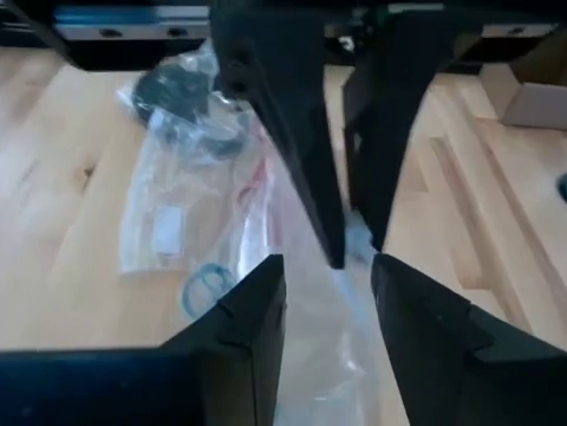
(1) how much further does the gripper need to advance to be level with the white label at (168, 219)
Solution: 19.2 cm
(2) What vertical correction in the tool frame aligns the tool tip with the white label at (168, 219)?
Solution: Down: 5.9 cm
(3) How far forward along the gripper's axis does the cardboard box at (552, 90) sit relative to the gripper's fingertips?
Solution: 32.9 cm
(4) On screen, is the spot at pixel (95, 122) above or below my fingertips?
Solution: Above
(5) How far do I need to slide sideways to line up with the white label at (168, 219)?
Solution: Left: 11.8 cm
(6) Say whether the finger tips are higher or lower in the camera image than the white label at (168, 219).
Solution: Lower
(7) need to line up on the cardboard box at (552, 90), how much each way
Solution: Right: 25.6 cm / up: 3.4 cm
